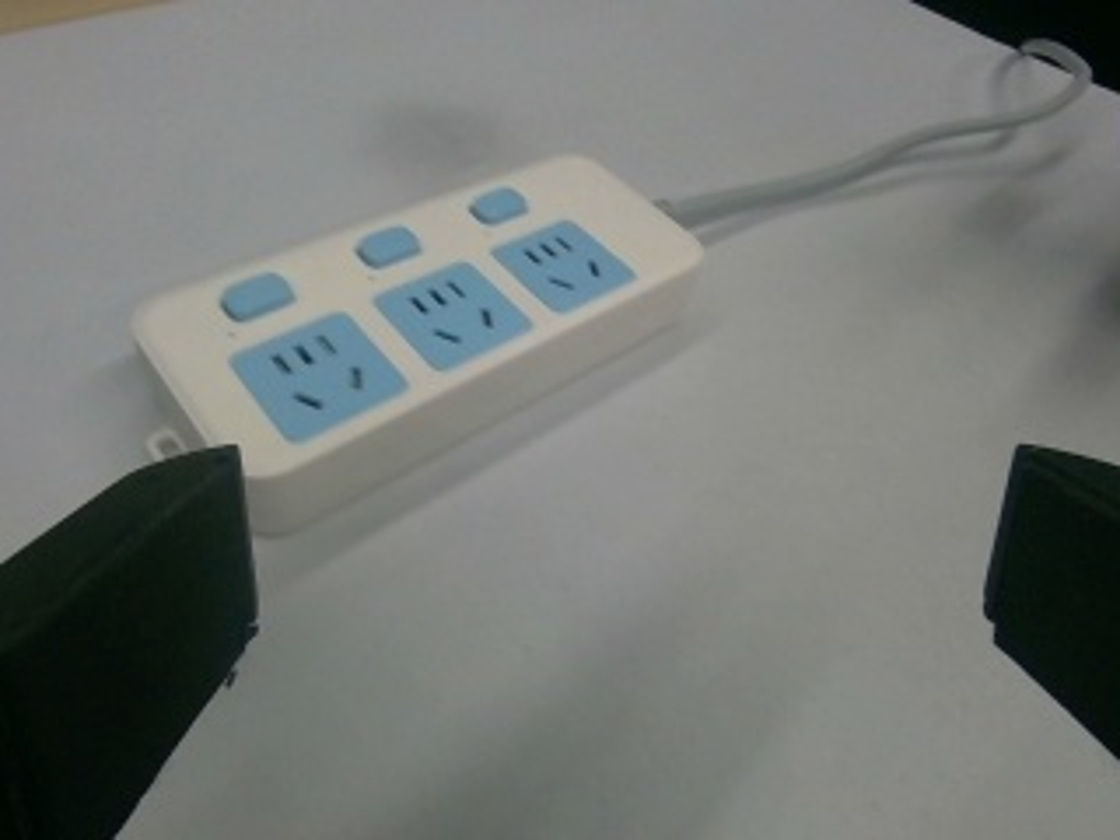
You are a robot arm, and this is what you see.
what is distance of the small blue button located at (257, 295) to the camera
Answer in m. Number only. 0.209
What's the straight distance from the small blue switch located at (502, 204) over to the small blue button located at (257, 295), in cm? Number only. 8.5
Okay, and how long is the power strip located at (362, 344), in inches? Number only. 7.0
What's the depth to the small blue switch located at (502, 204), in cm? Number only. 25.0
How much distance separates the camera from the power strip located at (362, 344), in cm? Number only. 20.3
